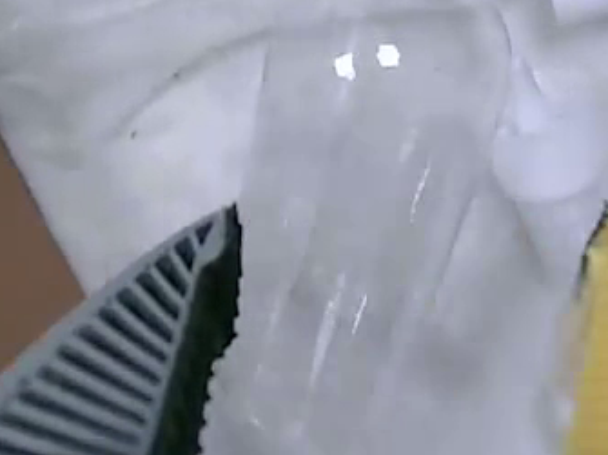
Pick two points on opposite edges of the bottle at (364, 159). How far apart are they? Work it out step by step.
Real span ≈ 5.2 cm
Opposite edges: (256, 134), (479, 186)
Apparent span = √((479 − 256)² + (186 − 134)²) = 229 px
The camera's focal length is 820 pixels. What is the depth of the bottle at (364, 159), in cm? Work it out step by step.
Distance from the camera = focal length × real span ÷ apparent span = 820 × 5.2 ÷ 229 = 18.6 cm
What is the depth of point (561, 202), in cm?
17.5
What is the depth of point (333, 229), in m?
0.196
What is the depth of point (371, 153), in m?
0.186
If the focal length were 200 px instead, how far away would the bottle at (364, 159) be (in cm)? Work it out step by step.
Distance from the camera = focal length × real span ÷ apparent span = 200 × 5.2 ÷ 229 = 4.5 cm
